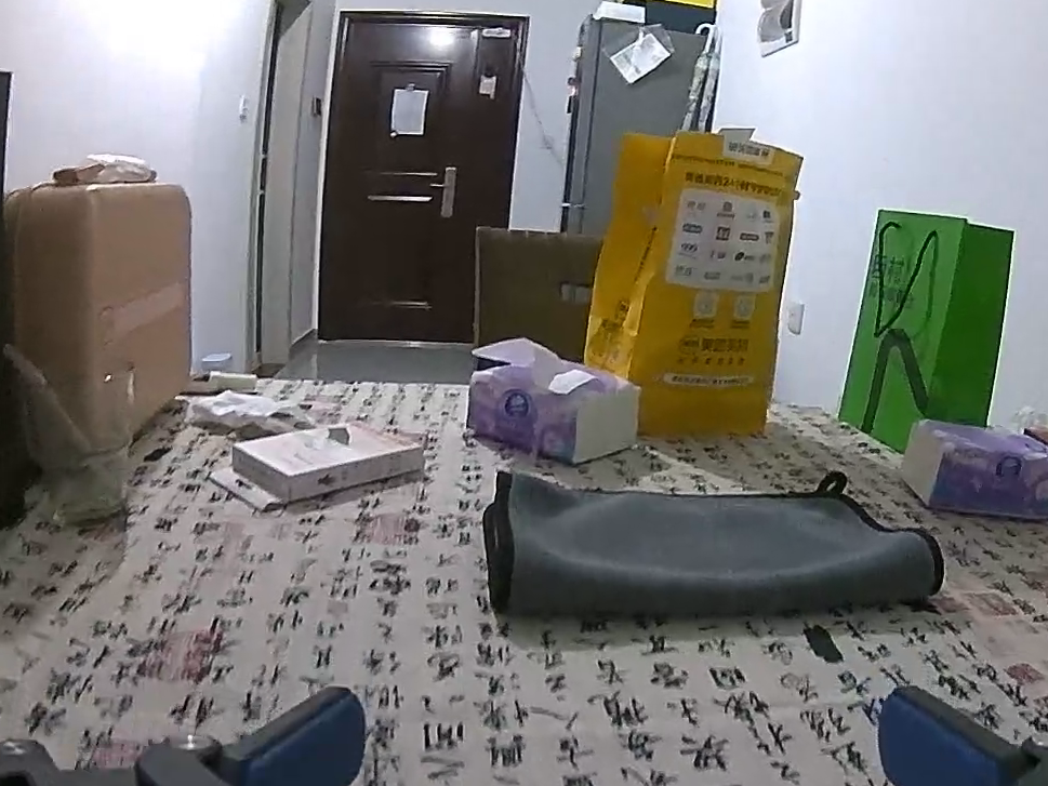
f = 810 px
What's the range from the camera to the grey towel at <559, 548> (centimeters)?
Maybe 47.1 centimeters.
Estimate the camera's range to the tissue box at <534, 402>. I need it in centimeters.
70.4 centimeters.
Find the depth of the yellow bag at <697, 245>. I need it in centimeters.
The camera is 73.6 centimeters from the yellow bag at <697, 245>.
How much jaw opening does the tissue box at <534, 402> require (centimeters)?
Around 8.8 centimeters, I'd say.
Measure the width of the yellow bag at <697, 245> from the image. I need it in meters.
Around 0.190 meters, I'd say.
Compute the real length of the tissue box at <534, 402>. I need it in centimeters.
16.0 centimeters, roughly.
